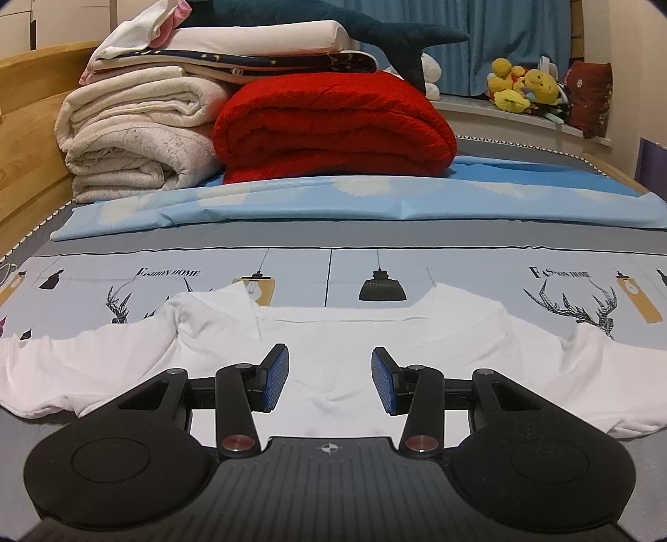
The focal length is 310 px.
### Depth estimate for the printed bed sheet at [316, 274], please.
Around 0.428 metres.

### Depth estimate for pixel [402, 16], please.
Around 1.293 metres.

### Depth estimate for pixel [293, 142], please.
Around 0.672 metres.

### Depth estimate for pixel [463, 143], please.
Around 1.002 metres.

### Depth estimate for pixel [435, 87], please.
Around 1.027 metres.

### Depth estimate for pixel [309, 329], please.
Around 0.347 metres.

